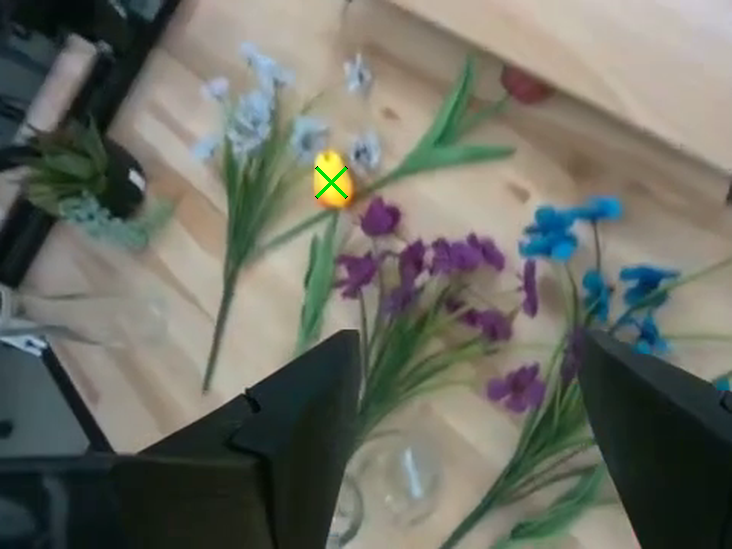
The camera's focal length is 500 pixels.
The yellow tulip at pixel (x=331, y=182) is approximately 3 cm in width.
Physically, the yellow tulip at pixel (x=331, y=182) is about 5 cm in length.
